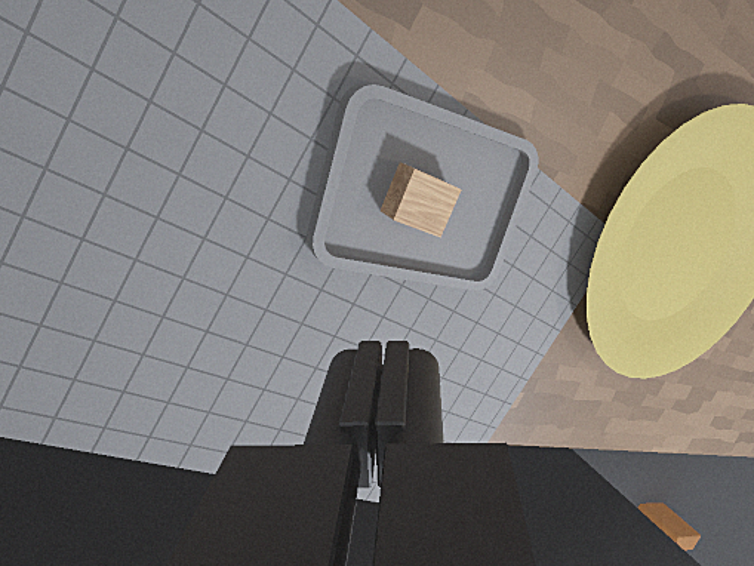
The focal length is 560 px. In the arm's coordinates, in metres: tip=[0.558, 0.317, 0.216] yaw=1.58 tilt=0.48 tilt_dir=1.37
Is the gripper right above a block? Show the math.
Block: pixel (419, 200)
Where the gripper would land: (224, 174)
Offset right in the image: about 0.115 m
Offset up in the image: about -0.024 m
Image right, in the arm's axes = (cos(yaw), sin(yaw)) = (cos(1.58), sin(1.58)) = (-0.009, 1.000)
Image up, in the arm's axes = (-sin(yaw), cos(yaw)) = (-1.000, -0.009)
Move = offset right * image right + offset up * image up = 0.115 * (-0.009, 1.000) + (-0.024) * (-1.000, -0.009) = (0.023, 0.115) m
New position = tip + move = (0.558, 0.317) + (0.023, 0.115) = (0.581, 0.432) m
Length of the move = sqrt(0.023^2 + 0.115^2) = 0.117 m
Lined up (within 0.02 m)? 0.117 >= 0.02, so no
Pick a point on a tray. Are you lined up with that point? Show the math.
Tray: pixel (431, 147)
Where the gripper would land: (224, 174)
Offset right in the image: about 0.135 m
Offset up in the image: about 0.004 m
Image right, in the arm's axes = (cos(yaw), sin(yaw)) = (cos(1.58), sin(1.58)) = (-0.009, 1.000)
Image up, in the arm's axes = (-sin(yaw), cos(yaw)) = (-1.000, -0.009)
Move = offset right * image right + offset up * image up = 0.135 * (-0.009, 1.000) + 0.004 * (-1.000, -0.009) = (-0.005, 0.135) m
New position = tip + move = (0.558, 0.317) + (-0.005, 0.135) = (0.553, 0.452) m
Length of the move = sqrt((-0.005)^2 + 0.135^2) = 0.135 m
Lined up (within 0.02 m)? 0.135 >= 0.02, so no
